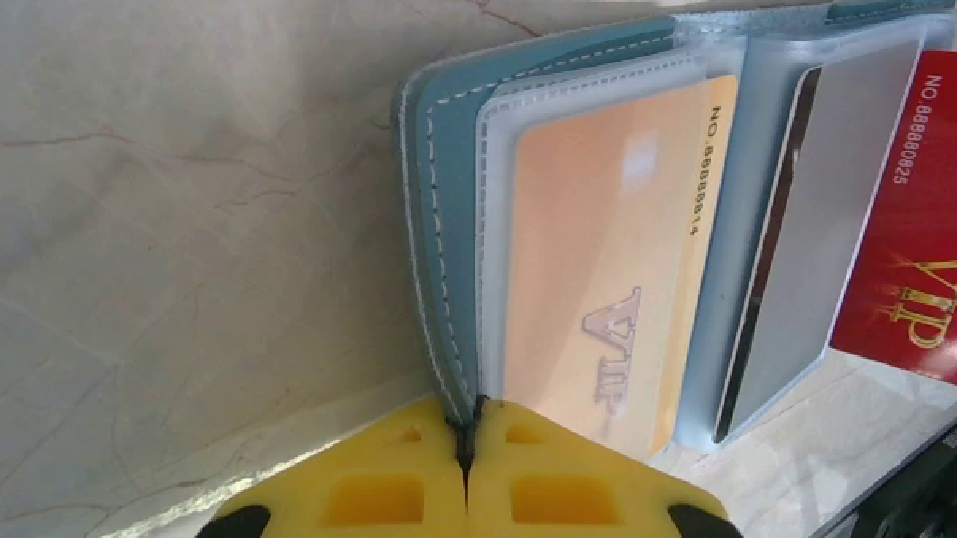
Is it correct to say that the tan credit card near [614, 181] sits nearer to the camera than the red credit card near [910, 308]?
Answer:
yes
Were the wrist camera rolled upside down about its lens axis, would the red credit card near [910, 308] show up to the left or right of the tan credit card near [614, 181]?
Answer:
left
To tow the red credit card near [910, 308] toward the nearer side edge of the picture, do you pull it right?
Answer:
yes
A helper must lay a rope straight from the camera to one object. Which requires the longest rope, the tan credit card near [614, 181] or the red credit card near [910, 308]?
Answer:
the red credit card
